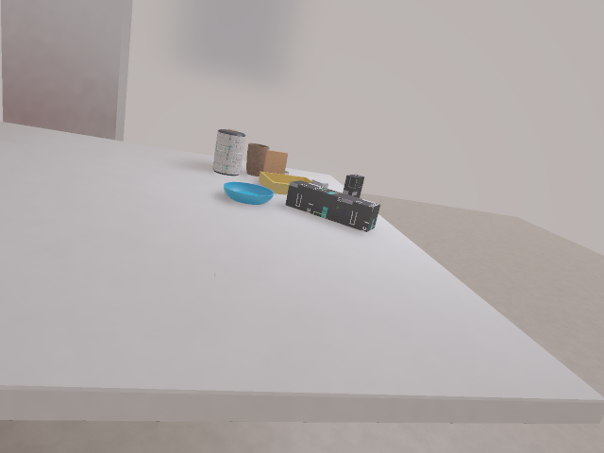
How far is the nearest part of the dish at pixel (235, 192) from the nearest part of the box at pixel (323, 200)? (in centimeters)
2.9
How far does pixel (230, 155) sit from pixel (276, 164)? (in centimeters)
12.8
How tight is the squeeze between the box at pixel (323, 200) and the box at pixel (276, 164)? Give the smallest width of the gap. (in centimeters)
20.3
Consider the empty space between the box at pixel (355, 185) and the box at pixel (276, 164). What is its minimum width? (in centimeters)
18.5
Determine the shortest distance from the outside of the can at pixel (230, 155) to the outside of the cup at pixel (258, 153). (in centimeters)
2.0
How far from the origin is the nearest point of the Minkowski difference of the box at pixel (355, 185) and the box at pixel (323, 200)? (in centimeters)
13.9
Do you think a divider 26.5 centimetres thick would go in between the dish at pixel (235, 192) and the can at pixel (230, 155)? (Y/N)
N.
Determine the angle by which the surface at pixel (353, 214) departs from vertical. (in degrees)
0
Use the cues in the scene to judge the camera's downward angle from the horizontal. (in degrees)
17
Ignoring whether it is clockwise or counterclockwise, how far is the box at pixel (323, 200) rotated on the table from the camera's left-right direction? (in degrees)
29
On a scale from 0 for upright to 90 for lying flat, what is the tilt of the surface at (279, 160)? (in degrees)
0
